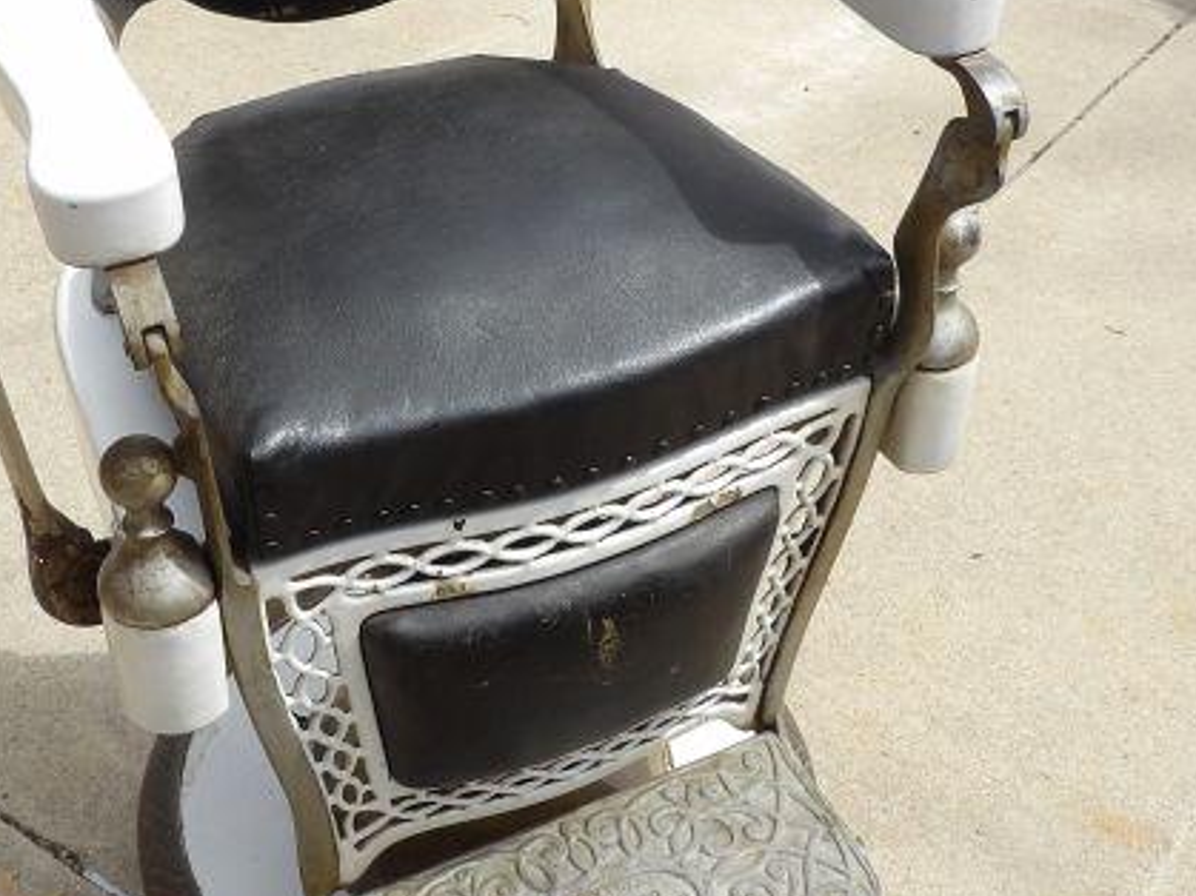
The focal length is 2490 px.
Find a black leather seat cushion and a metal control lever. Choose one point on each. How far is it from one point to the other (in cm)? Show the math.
Black leather seat cushion: pixel (492, 292), depth ≈ 163.8 cm
Metal control lever: pixel (41, 517), depth ≈ 181.3 cm
Offset in the image plane ≈ 36.9 cm
Depth offset = 181.3 − 163.8 = 17.5 cm
Distance = √(offset in the image plane² + depth offset²) = √(36.9² + 17.5²) = 40.8 cm
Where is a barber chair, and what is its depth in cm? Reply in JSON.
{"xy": [463, 323], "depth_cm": 161.4}
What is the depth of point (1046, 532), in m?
2.415
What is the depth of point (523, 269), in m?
1.656
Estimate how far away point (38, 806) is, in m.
2.056
